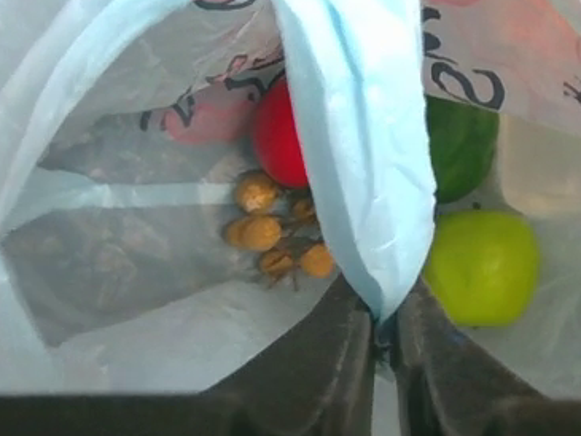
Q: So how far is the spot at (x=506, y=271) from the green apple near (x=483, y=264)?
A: 1.4 cm
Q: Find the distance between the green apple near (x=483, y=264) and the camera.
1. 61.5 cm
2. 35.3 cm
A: 2
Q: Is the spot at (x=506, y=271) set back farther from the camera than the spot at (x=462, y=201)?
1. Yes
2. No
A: 2
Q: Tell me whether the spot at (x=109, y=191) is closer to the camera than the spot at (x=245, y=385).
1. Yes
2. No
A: 2
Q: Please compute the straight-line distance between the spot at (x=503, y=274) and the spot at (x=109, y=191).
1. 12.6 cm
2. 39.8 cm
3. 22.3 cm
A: 3
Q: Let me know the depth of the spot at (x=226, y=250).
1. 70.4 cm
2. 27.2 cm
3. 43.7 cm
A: 3
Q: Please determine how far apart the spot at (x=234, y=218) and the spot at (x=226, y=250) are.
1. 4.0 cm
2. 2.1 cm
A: 2
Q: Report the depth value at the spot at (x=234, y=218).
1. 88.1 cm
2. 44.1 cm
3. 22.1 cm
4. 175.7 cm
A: 2
